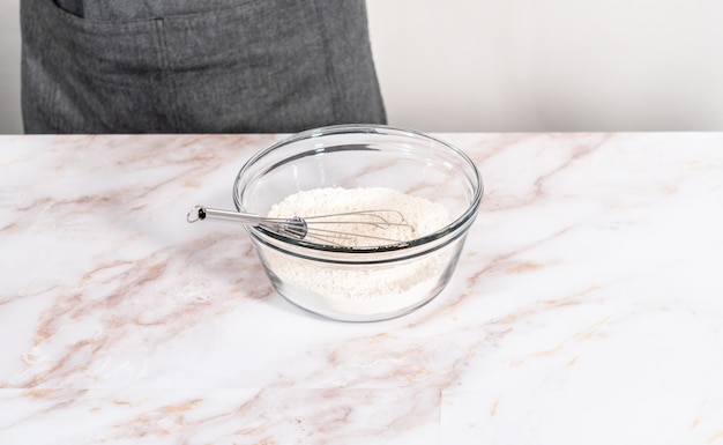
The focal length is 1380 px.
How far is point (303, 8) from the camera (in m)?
1.778
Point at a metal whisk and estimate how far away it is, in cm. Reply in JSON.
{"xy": [313, 224], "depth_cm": 130.3}
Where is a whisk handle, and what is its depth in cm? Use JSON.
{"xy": [222, 215], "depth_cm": 122.4}
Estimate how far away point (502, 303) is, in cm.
129.6
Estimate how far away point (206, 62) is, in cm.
176.2
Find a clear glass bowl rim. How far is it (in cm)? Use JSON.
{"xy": [355, 251], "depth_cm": 120.1}
